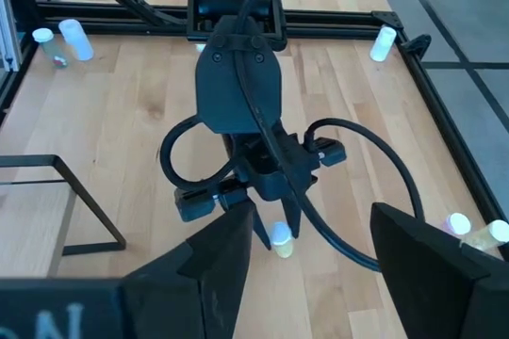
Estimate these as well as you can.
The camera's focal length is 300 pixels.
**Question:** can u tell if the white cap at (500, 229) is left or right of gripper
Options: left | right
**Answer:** right

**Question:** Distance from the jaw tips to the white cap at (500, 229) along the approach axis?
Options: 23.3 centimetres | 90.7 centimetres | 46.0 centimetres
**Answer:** 23.3 centimetres

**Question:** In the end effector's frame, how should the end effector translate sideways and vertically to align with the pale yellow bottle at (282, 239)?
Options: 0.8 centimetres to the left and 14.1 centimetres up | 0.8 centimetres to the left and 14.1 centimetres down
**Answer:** 0.8 centimetres to the left and 14.1 centimetres down

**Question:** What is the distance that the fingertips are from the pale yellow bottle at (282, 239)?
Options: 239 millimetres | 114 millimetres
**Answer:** 239 millimetres

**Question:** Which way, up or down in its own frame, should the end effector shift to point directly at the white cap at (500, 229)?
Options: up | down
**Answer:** down

